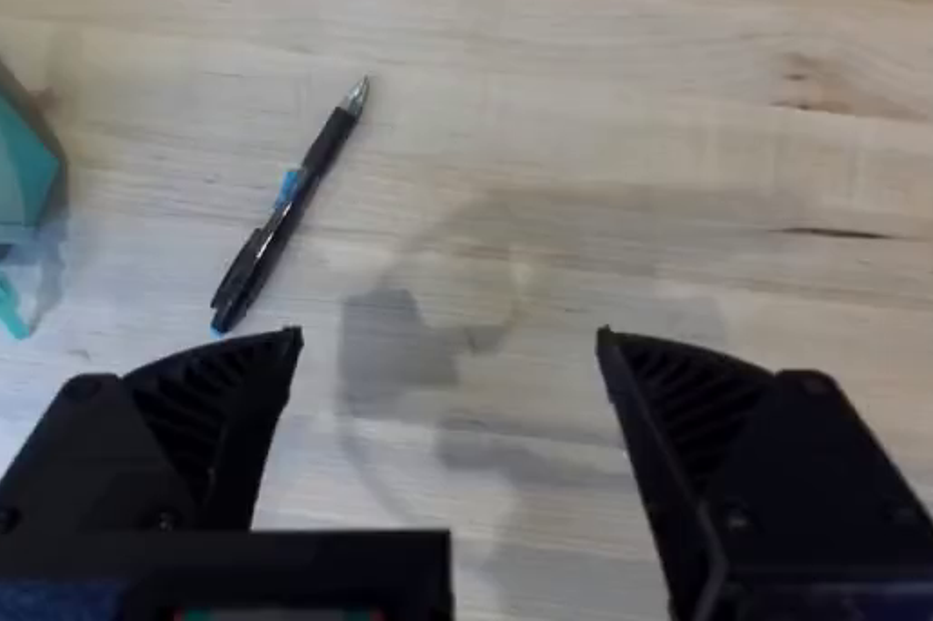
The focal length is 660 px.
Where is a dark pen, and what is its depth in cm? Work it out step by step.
Location: (256, 261)
Edges: (213, 328), (369, 83)
Size in pixels = √((369 − 213)² + (328 − 83)²) = 290 px
Real size ≈ 14.5 cm
Distance = focal length × real size / size in pixels = 660 × 14.5 / 290 = 33.0 cm
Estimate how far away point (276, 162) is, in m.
0.33
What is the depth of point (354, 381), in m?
0.34
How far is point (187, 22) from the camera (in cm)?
33.1
